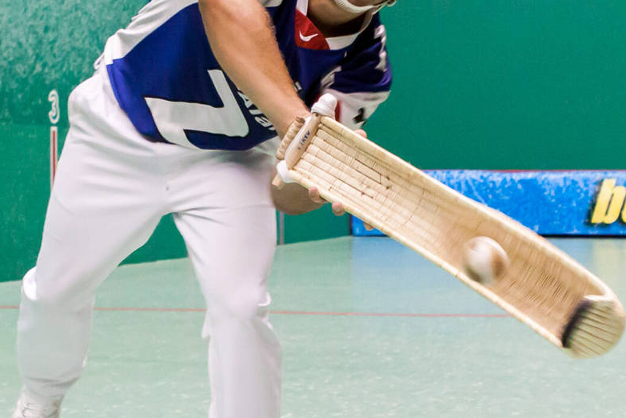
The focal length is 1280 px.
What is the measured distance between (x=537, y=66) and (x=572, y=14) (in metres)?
0.47

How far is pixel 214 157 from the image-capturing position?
1.85m

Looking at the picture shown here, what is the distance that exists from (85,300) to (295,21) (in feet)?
1.79

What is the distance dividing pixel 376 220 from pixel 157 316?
10.0ft

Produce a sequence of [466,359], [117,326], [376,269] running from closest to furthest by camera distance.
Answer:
1. [466,359]
2. [117,326]
3. [376,269]

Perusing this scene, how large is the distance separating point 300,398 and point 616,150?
7.26m

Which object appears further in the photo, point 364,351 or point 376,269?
point 376,269

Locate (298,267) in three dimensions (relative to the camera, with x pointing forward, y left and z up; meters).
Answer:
(6.65, 0.07, -0.30)

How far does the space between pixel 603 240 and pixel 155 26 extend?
7.61m

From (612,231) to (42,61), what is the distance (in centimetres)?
510

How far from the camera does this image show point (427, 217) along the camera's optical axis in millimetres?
1385

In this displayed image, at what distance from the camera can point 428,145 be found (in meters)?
9.97

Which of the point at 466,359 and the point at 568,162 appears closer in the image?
the point at 466,359

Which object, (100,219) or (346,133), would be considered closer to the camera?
(346,133)

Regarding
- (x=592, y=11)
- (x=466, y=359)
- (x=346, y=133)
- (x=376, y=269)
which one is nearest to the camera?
(x=346, y=133)

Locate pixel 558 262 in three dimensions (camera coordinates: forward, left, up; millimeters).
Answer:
(1303, -251, -54)

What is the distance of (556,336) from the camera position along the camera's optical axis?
1.32 meters

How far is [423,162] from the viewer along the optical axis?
32.6ft

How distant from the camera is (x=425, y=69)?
9.91 metres

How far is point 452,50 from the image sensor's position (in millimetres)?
9855

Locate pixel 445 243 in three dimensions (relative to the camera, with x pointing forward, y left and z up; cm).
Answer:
(137, -14, -4)

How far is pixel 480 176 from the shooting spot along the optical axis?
9657mm

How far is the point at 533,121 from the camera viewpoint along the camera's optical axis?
9.76 meters
